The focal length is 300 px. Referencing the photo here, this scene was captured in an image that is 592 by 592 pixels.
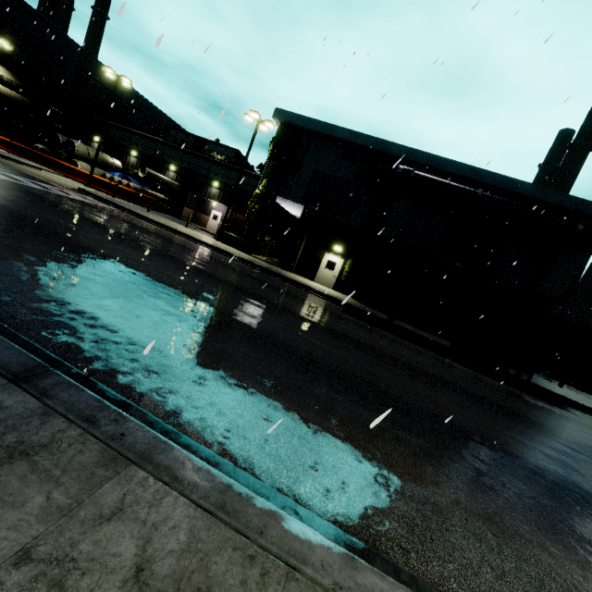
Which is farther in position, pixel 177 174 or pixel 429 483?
pixel 177 174

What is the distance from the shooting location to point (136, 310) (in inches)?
211

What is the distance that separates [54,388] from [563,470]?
28.4 ft

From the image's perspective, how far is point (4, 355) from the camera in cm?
259

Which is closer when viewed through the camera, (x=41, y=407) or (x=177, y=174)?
(x=41, y=407)

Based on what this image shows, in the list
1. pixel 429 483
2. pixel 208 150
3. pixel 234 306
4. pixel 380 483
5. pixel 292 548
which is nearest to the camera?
pixel 292 548

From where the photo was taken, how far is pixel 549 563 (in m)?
3.19

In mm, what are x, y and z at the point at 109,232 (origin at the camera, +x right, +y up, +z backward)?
(-7138, 2427, -11336)

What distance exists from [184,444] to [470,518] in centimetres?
332

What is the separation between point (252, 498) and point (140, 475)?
2.63ft

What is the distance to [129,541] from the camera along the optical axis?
1639 mm

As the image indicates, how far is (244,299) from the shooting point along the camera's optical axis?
31.0 ft

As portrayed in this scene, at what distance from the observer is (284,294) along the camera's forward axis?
43.7ft

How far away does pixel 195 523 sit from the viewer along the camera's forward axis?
188cm

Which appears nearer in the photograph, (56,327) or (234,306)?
(56,327)

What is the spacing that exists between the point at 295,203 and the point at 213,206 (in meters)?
17.5

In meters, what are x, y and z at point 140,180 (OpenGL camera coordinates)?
(-19.32, 14.27, -36.69)

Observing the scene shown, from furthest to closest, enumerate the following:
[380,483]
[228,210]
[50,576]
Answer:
[228,210]
[380,483]
[50,576]

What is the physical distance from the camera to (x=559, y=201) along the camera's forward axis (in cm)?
1744

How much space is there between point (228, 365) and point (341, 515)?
262cm

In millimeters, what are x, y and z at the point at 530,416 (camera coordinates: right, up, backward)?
(7315, -3766, -9234)

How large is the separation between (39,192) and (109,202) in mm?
7322

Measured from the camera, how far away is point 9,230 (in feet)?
22.6
